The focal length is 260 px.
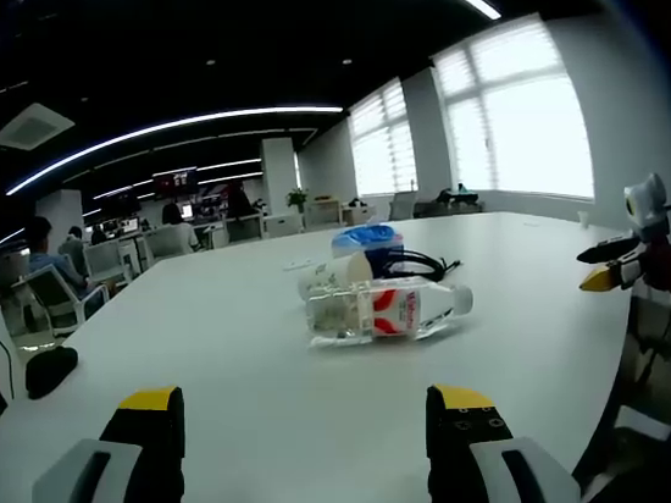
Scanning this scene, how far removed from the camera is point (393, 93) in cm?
380.1

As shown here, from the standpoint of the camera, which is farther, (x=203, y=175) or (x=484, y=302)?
(x=203, y=175)

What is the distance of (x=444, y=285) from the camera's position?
396 mm

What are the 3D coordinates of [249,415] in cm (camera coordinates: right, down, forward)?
(-6.3, 12.4, 15.8)

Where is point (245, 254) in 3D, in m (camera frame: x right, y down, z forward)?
(-0.305, 0.008, 0.842)

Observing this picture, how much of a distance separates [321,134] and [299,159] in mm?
887

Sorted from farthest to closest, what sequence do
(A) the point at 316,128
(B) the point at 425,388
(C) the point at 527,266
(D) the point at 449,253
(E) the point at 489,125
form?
(A) the point at 316,128, (E) the point at 489,125, (D) the point at 449,253, (C) the point at 527,266, (B) the point at 425,388

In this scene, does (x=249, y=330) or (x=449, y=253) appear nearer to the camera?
(x=249, y=330)

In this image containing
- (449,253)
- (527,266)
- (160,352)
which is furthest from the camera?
(449,253)

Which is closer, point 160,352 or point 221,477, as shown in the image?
point 221,477

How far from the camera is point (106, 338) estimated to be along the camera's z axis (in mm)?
263

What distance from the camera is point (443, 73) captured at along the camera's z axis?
2547mm

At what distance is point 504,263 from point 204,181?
6052 millimetres

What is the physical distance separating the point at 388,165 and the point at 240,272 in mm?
4229

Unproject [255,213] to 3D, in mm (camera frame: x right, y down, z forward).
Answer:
(-930, -459, 2896)

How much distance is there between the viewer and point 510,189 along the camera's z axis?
2.09 metres

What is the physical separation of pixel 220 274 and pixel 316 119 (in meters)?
5.89

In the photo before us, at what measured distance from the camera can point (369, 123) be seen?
4675 millimetres

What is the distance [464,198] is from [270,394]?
2.64 metres

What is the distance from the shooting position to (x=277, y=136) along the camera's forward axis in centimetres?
592.3

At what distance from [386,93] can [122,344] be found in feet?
16.26

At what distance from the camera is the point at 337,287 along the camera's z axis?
0.27 meters

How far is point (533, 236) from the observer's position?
74.6 centimetres
